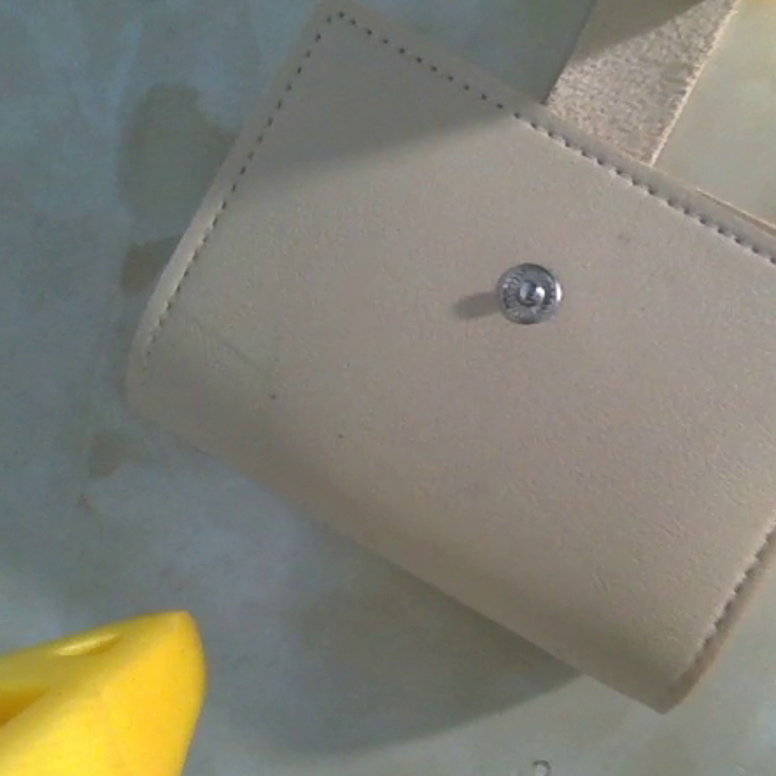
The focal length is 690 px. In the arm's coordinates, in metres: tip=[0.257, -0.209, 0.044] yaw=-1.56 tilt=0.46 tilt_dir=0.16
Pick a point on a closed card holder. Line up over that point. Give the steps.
Closed card holder: at (517, 352)
Where the gripper would land: (500, 620)
Offset right in the picture ~ 0.002 m
Offset up in the picture ~ 0.042 m
Picture right, in the arm's axes = (cos(yaw), sin(yaw)) = (cos(-1.56), sin(-1.56)) = (0.011, -1.000)
Picture up, in the arm's axes = (-sin(yaw), cos(yaw)) = (1.000, 0.011)
Move = offset right * picture right + offset up * picture up = 0.002 * (0.011, -1.000) + 0.042 * (1.000, 0.011) = (0.042, -0.002) m
Target = tip + move = (0.257, -0.209) + (0.042, -0.002) = (0.299, -0.211) m
Distance to move = sqrt(0.042**2 + (-0.002)**2) = 0.042 m
Lined up before moving (within 0.02 m)? 0.042 >= 0.02, so no
